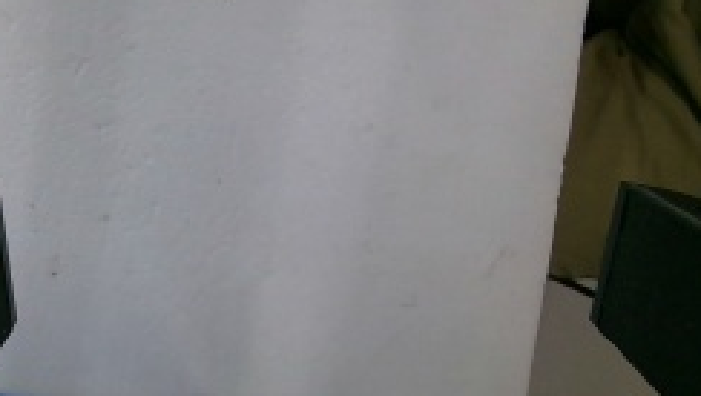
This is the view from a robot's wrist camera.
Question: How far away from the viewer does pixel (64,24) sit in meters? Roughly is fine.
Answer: approx. 0.25 metres

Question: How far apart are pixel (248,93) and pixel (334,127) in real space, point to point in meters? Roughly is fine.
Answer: approx. 0.04 metres

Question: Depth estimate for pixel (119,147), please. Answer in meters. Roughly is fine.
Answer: approx. 0.26 metres

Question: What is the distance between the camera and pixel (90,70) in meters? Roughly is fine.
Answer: approx. 0.25 metres

